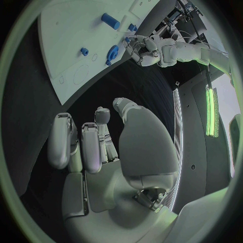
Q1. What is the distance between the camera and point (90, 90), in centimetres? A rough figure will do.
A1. 33 centimetres or so.

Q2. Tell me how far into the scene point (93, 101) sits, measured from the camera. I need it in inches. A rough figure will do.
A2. Looks like 14 inches.

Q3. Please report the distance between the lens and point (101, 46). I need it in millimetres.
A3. I'd say 157 millimetres.

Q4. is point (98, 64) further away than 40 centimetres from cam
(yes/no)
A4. No

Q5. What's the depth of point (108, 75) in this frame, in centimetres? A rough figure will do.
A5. 42 centimetres or so.

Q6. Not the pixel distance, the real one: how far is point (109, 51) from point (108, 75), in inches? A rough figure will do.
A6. My estimate is 8 inches.

